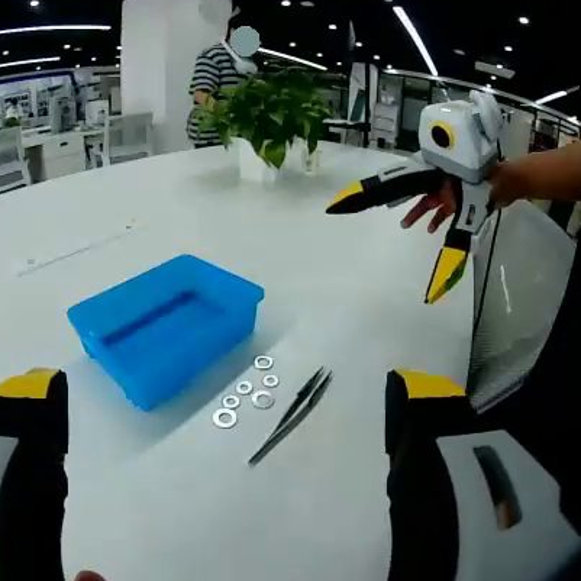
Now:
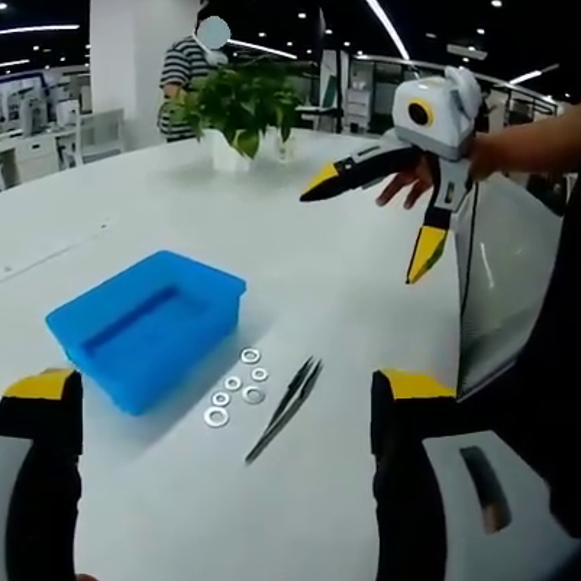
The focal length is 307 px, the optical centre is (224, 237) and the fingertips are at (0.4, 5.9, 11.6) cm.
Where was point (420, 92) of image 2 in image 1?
[443, 114]
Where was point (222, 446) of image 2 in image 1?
[228, 447]
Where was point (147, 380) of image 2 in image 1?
[160, 377]
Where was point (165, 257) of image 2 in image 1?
[187, 260]
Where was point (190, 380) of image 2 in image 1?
[202, 381]
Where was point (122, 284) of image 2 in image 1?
[143, 284]
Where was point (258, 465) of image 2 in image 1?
[263, 467]
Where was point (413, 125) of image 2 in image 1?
[436, 147]
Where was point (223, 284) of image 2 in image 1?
[242, 291]
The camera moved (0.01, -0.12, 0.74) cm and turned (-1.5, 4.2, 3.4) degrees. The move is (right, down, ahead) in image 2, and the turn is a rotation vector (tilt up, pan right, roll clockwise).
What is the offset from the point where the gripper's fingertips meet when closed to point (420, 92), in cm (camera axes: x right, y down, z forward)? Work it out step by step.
Same point in image 1: (443, 114)
Lens distortion: too large to triangulate
Depth ≈ 20.3 cm
Right of the camera ≈ 16.9 cm
Down from the camera ≈ -12.6 cm
From the fingertips = (right, down, depth) - fingertips = (16.9, -12.6, 20.3) - (0.4, 5.9, 11.6) = (16.5, -18.5, 8.7) cm
Between the fingers? no
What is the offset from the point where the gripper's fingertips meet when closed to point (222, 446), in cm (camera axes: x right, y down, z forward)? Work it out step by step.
Same point in image 1: (228, 447)
Lens distortion: large, but it has little effect on this depth
Corrected for the turn = (228, 447) rotated by (1.5, -4.2, -3.4) degrees = (218, 436)
Shift in y = 436 - 446 = -10 px
Pixels from centre = 436 - 237 = 199 px
Depth = (focal length · move down - pixels from centre · move ahead) / shift = (307 · (-0.12) - 199 · 0.74) / (-10) = (-36.84 - 147.26) / (-10) = -184.1 / (-10) = 18.4 cm
Right of the camera ≈ -0.2 cm
Down from the camera ≈ 15.2 cm
From the fingertips = (right, down, depth) - fingertips = (-0.2, 15.2, 18.4) - (0.4, 5.9, 11.6) = (-0.6, 9.3, 6.8) cm
Between the fingers? no
